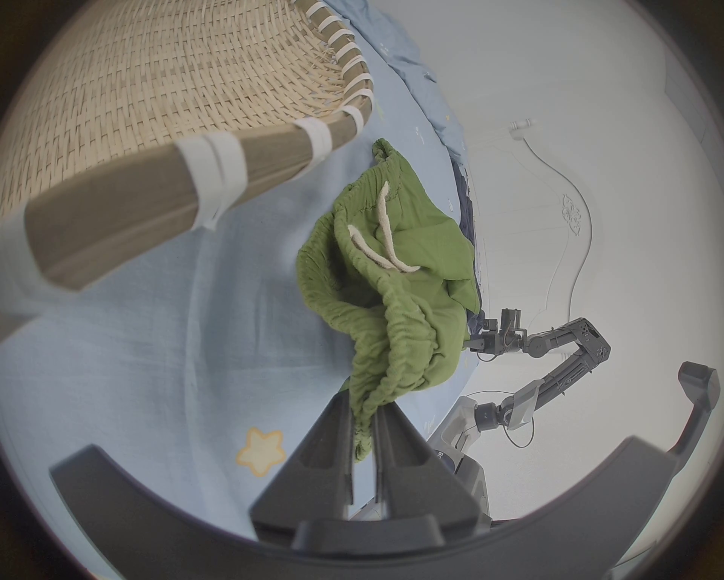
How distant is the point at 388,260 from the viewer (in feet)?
0.598

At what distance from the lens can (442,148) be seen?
60.1 centimetres

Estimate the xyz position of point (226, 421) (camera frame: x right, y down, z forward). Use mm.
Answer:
(-74, 72, 81)

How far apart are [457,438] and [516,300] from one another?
741 mm

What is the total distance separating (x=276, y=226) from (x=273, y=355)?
0.082 meters

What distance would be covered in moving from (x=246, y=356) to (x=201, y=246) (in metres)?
0.064

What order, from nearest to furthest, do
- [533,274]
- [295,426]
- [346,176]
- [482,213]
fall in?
[295,426] < [346,176] < [533,274] < [482,213]

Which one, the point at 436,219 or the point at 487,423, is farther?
the point at 487,423

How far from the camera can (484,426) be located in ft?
1.462

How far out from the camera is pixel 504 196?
0.880 meters

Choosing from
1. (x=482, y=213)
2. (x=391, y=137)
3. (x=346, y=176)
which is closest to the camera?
(x=346, y=176)

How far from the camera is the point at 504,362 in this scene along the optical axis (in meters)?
0.782

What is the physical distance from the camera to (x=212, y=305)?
85mm

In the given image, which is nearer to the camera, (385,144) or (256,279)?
(256,279)

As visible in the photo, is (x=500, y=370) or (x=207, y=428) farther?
(x=500, y=370)

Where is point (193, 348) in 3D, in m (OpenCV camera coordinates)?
(-0.083, 0.029, 0.075)

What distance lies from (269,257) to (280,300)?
0.027 metres

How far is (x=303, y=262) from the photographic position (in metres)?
0.126

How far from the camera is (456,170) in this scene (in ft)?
2.240

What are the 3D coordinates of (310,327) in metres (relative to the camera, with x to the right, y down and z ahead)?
(-0.036, 0.026, 0.135)

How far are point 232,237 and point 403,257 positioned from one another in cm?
15.5

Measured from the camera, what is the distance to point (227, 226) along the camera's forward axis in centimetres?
9.2

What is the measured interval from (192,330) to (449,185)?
710mm
